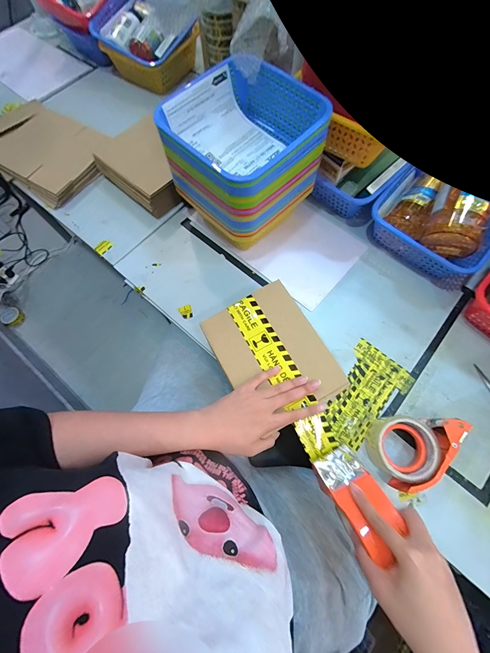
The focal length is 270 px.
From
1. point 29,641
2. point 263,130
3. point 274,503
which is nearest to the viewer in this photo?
point 29,641

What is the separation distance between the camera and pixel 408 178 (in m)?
0.591

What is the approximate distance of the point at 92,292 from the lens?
1427mm

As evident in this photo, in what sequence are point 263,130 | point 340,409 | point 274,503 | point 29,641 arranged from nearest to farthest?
1. point 29,641
2. point 274,503
3. point 340,409
4. point 263,130

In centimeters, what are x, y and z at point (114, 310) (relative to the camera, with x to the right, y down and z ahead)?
(-64.8, -7.7, 136.6)

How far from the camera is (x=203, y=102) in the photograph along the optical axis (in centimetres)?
49.6

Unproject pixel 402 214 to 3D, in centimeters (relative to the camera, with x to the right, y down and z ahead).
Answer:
(31.4, -22.3, 54.8)

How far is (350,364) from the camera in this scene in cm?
51.1

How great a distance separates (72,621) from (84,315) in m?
1.437

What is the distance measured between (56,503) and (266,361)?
0.933ft

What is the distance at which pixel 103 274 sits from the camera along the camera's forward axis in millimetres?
1457

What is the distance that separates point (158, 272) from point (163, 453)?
381 mm

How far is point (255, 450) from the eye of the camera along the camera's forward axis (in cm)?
36.4

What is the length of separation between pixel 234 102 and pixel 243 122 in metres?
0.043

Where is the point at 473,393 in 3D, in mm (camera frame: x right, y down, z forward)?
(406, 120, 488)

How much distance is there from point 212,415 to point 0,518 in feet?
0.716

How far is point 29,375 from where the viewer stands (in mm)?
1155

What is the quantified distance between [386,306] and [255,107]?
46.7cm

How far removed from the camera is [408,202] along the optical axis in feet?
1.807

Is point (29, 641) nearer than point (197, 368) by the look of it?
Yes

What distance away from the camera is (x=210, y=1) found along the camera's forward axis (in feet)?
2.308

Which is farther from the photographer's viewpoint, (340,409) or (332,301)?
(332,301)

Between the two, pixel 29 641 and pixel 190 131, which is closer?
pixel 29 641
